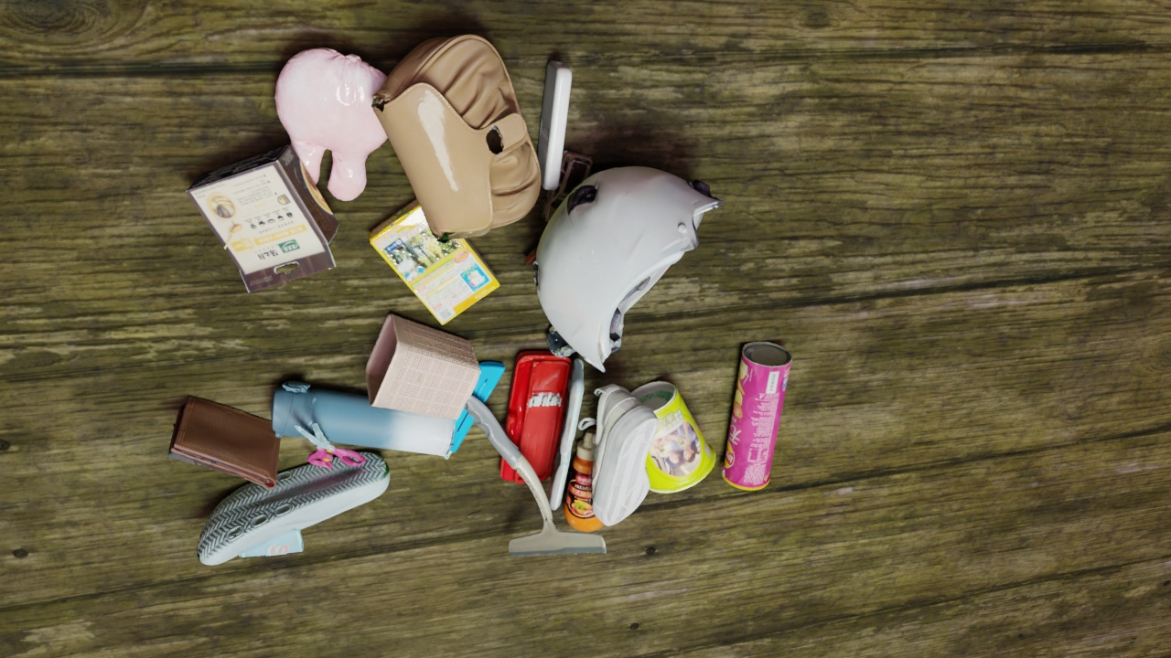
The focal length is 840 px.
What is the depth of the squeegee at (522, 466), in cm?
108.1
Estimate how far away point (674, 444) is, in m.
1.093
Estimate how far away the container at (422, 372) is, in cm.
101.4
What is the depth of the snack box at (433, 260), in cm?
98.0
